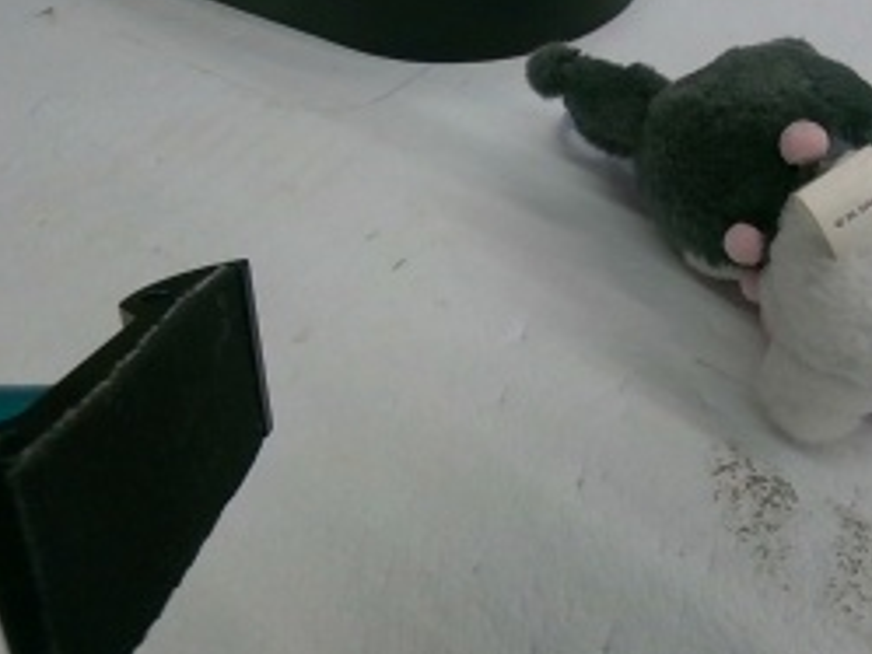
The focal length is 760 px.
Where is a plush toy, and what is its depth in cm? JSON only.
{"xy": [695, 127], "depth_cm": 17.4}
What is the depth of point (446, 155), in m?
0.242
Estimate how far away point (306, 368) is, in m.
0.186
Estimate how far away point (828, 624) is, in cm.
14.2
